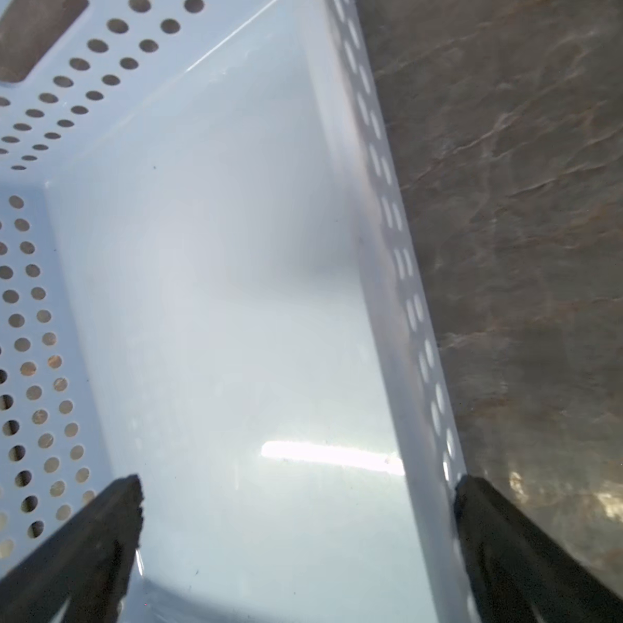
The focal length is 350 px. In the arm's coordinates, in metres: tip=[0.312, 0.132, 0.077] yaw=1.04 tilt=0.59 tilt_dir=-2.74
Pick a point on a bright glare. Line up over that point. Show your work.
Bright glare: pixel (294, 450)
Spot straight below the gripper: (364, 414)
Offset right in the picture ≈ -0.034 m
Offset up in the picture ≈ -0.025 m
Picture right, in the arm's axes = (cos(yaw), sin(yaw)) = (cos(1.04), sin(1.04)) = (0.506, 0.862)
Picture up, in the arm's axes = (-sin(yaw), cos(yaw)) = (-0.862, 0.506)
Move = offset right * picture right + offset up * picture up = -0.034 * (0.506, 0.862) + (-0.025) * (-0.862, 0.506) = (0.004, -0.042) m
Goal = tip + move = (0.312, 0.132) + (0.004, -0.042) = (0.316, 0.090) m
Distance to move = sqrt(0.004^2 + (-0.042)^2) = 0.042 m
Lined up to begin with (within 0.02 m)? 0.042 >= 0.02, so no
